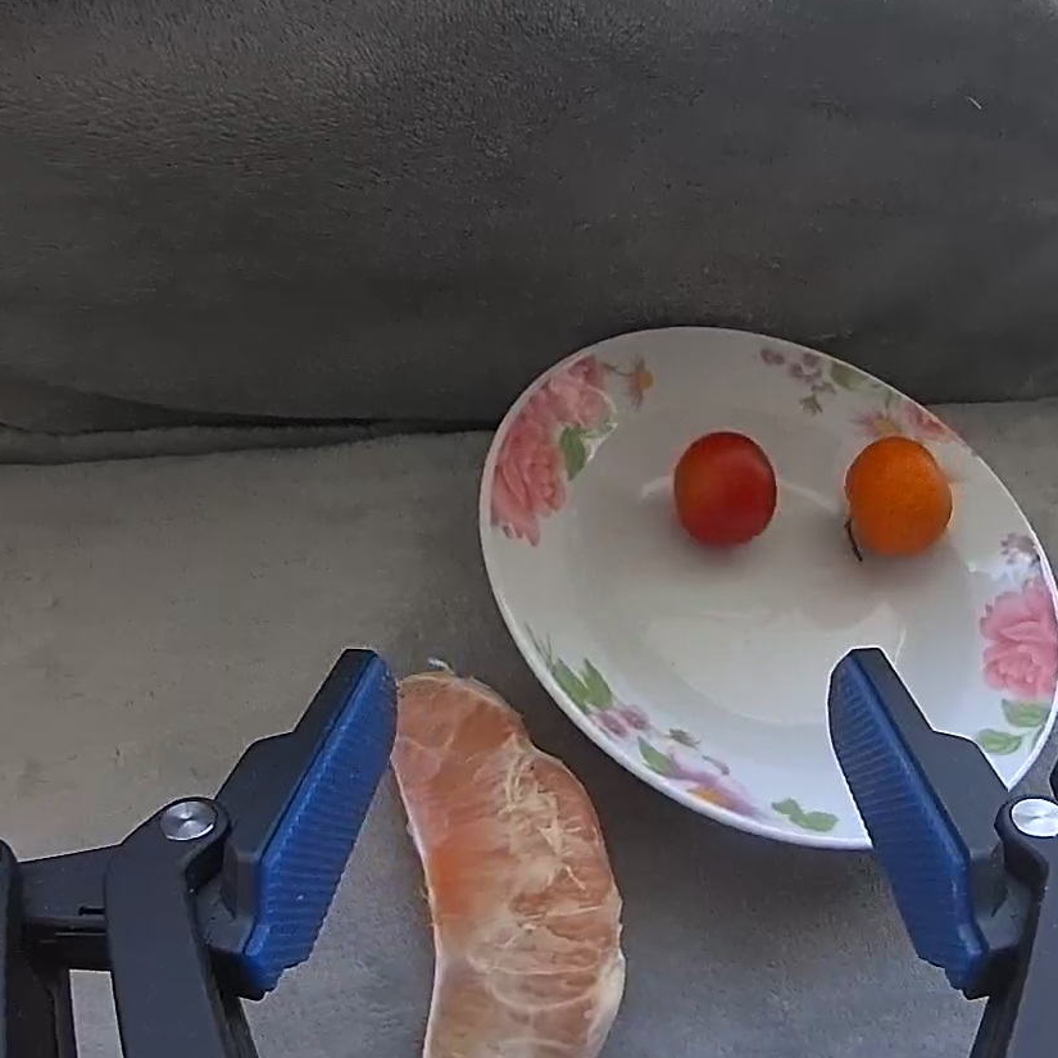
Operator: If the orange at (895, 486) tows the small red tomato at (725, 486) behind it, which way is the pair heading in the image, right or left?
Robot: right
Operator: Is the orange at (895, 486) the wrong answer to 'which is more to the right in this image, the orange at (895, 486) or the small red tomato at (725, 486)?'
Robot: no
